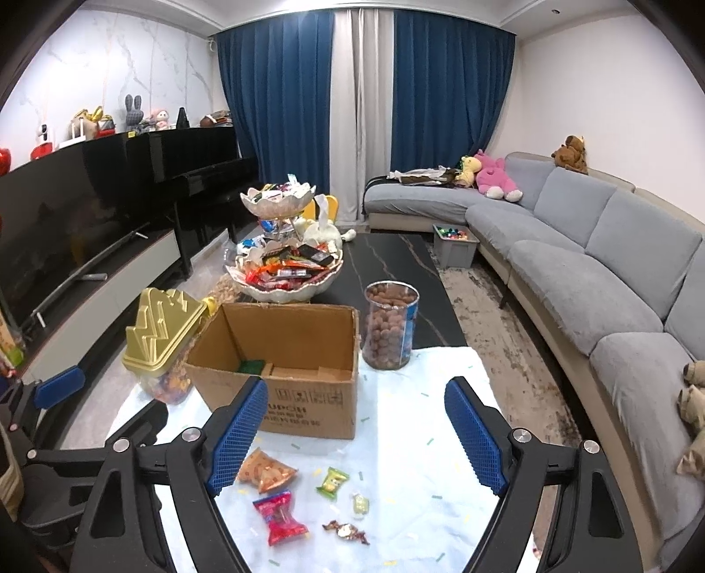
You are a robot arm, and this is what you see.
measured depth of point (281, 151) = 7.5 ft
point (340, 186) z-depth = 8.0 ft
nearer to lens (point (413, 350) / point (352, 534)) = point (352, 534)
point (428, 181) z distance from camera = 6.4 ft
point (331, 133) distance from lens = 7.2 ft
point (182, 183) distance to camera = 4.3 ft
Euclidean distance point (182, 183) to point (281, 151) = 4.2 ft
